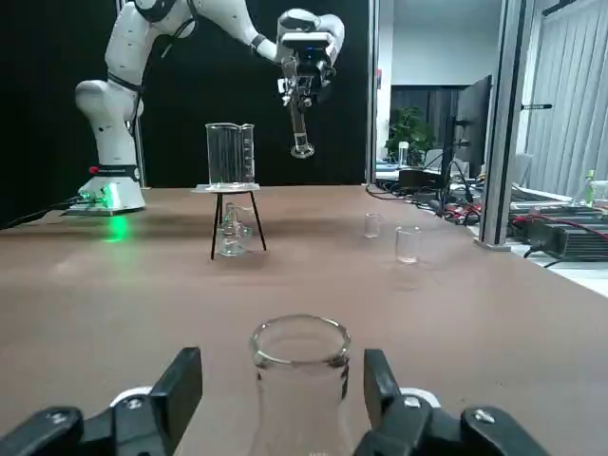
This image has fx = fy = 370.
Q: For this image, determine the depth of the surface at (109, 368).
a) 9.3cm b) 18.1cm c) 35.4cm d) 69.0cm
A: c) 35.4cm
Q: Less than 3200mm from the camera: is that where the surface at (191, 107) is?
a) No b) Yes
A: b) Yes
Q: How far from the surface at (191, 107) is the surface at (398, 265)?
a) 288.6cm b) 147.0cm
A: b) 147.0cm
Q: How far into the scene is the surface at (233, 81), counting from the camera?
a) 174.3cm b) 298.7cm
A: a) 174.3cm
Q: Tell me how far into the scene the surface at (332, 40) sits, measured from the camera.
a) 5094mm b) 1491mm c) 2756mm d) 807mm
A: d) 807mm
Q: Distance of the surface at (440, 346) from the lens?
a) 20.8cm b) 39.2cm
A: b) 39.2cm
